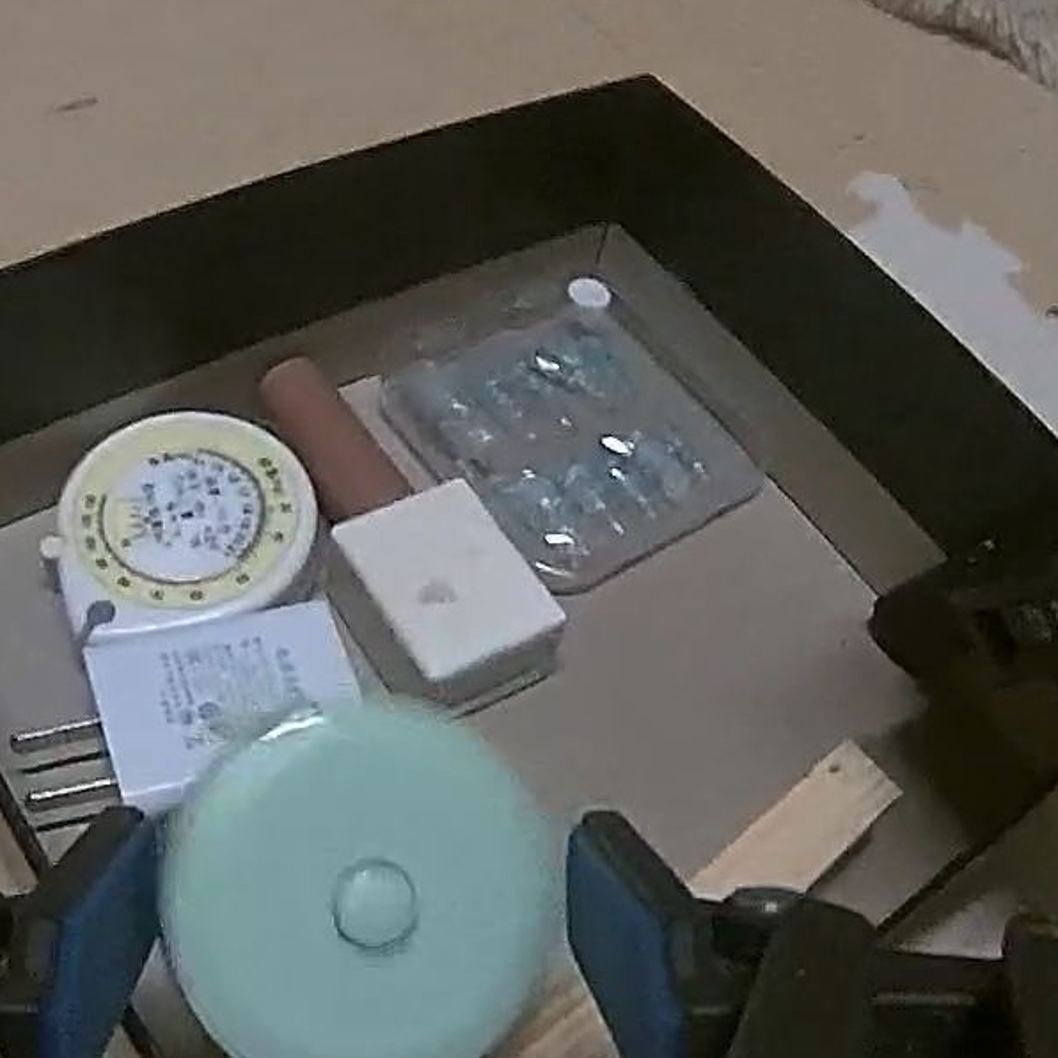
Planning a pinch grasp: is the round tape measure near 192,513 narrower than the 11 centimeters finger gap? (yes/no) Yes.
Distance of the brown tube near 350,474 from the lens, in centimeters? Estimated at 26.9 centimeters.
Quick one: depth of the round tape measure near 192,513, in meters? Roughly 0.257 meters.
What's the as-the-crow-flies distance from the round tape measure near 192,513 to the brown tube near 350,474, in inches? Roughly 1.3 inches in a straight line.
